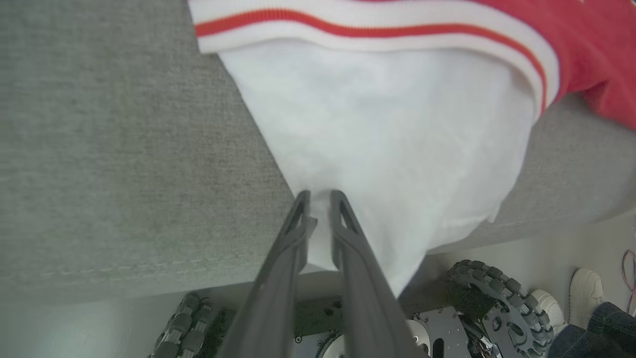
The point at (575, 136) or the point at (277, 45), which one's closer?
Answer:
I'd say the point at (277, 45).
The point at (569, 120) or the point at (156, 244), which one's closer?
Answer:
I'd say the point at (156, 244).
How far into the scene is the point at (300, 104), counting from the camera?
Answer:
Roughly 9 cm from the viewpoint.
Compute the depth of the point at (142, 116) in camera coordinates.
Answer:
7 cm from the camera.
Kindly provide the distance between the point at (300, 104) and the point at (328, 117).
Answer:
1 cm or so.
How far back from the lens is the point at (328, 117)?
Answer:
I'd say 9 cm.
